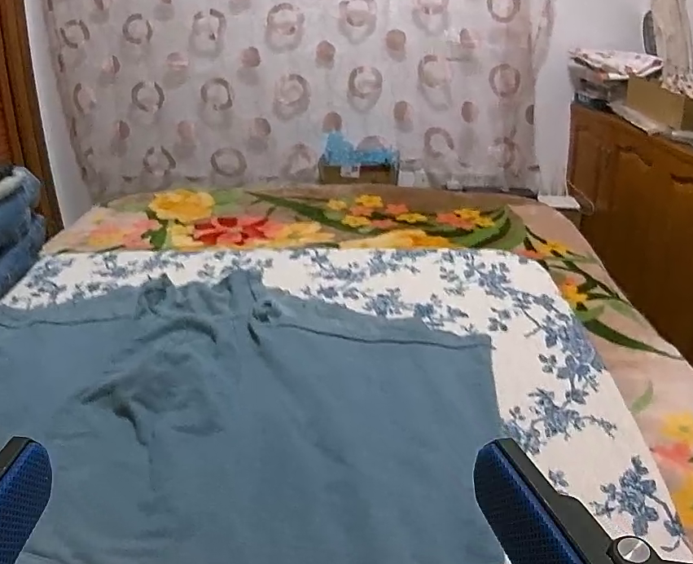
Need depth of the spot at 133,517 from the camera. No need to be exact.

22 centimeters or so.

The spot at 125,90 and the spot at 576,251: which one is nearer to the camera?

The spot at 576,251 is closer to the camera.

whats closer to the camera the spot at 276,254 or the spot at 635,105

The spot at 276,254 is closer.

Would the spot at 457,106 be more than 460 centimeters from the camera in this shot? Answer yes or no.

No.

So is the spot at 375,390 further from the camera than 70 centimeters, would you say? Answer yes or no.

No.

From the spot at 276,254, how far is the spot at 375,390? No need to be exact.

I get 22 centimeters.

